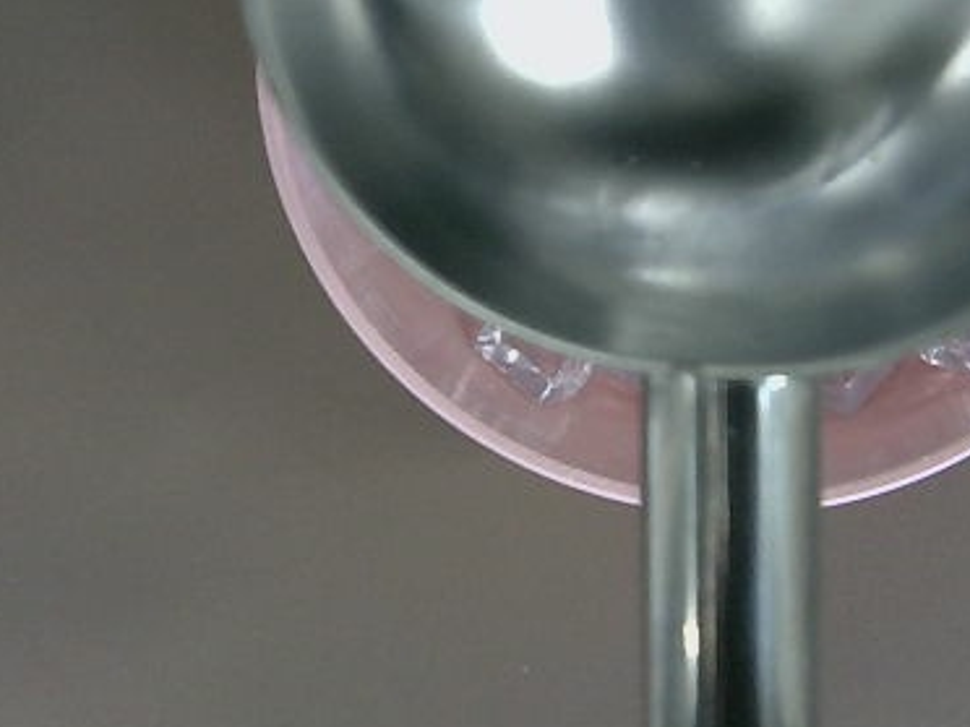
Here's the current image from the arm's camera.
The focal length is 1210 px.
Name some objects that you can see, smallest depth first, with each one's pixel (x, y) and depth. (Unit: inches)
- clear ice cube: [843, 394]; 10.3 in
- clear ice cube: [543, 376]; 10.7 in

